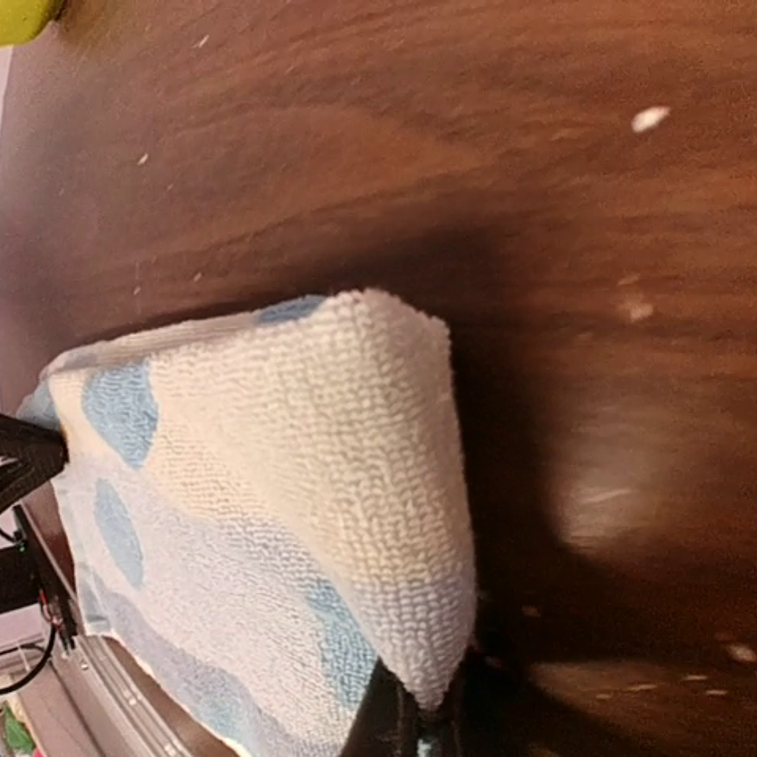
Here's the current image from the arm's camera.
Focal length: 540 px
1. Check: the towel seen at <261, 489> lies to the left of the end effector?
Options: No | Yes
Yes
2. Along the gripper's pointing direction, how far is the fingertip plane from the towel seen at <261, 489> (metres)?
0.016 m
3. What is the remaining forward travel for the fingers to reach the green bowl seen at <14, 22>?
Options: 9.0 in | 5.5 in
9.0 in
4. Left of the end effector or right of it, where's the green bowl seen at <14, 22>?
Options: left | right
left
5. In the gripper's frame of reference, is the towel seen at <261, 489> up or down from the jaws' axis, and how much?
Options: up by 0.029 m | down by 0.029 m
up by 0.029 m
